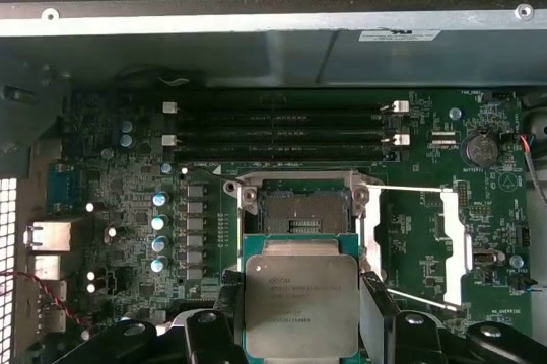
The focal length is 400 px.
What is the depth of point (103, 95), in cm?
26.7
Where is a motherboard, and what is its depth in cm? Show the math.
Pixel: (180, 173)
Edges: (46, 210), (525, 212)
Size in the image = sqrt((525 - 46)^2 + (212 - 210)^2) = 479 px
Physical size ≈ 30.3 cm
Depth = focal length * physical size / size in the image = 400 * 30.3 / 479 = 25.3 cm
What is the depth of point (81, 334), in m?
0.24
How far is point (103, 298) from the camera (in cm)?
25.2
